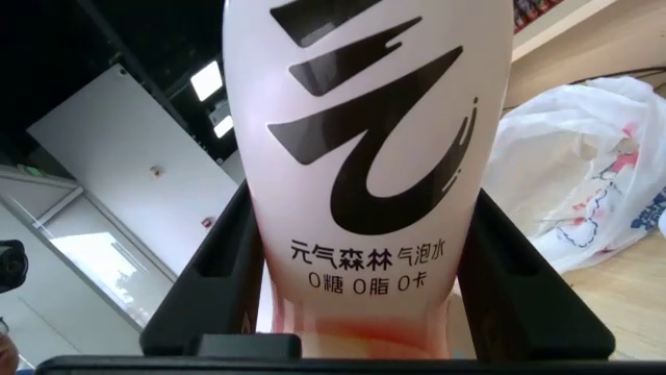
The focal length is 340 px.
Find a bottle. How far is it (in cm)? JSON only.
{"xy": [366, 78], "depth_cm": 5.9}
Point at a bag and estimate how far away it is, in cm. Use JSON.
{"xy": [574, 177], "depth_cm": 52.2}
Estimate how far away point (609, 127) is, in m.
0.478
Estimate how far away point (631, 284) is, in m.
0.323
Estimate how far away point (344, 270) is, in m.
0.079
